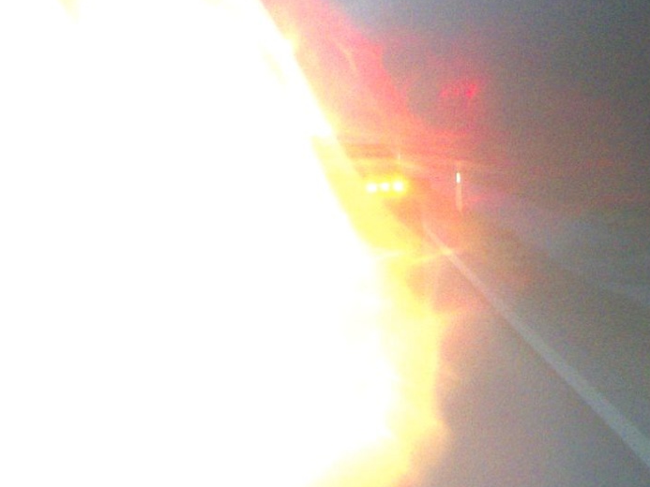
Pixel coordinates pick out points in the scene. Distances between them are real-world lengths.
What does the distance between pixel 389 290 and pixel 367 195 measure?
0.76 m

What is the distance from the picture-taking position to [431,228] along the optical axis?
82.3ft

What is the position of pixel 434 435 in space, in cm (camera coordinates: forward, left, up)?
(2512, -86, -149)

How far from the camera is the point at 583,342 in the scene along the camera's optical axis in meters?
25.4

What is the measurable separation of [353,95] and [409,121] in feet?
1.61

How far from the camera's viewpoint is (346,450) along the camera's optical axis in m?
25.1

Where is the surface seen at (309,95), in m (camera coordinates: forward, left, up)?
(24.89, 0.11, 1.15)

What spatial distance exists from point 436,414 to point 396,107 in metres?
2.41

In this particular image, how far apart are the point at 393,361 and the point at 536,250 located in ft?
4.64

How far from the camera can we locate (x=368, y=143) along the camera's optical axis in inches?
983

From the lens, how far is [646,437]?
16549 mm

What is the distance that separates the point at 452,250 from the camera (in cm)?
2510

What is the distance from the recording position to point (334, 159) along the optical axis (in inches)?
990

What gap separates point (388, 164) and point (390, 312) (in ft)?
3.76

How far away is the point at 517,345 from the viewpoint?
982 inches

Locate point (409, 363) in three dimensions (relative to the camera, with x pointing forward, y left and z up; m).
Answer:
(25.14, -0.66, -0.93)

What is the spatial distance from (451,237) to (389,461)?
1.81 meters

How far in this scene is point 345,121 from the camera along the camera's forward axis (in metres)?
25.1
